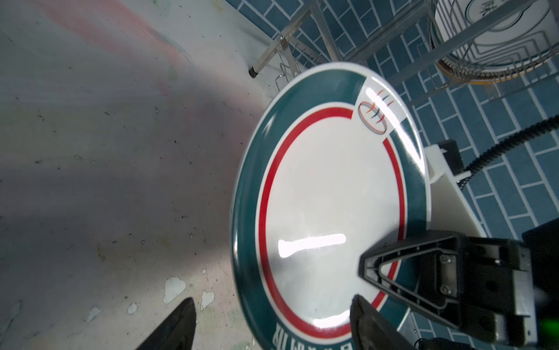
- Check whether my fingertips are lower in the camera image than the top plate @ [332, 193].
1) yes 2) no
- 1)
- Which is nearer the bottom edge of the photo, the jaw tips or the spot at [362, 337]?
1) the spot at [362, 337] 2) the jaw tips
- 1)
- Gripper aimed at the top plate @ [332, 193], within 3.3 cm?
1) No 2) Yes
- 1)
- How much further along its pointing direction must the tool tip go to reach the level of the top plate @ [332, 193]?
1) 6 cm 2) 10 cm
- 1)
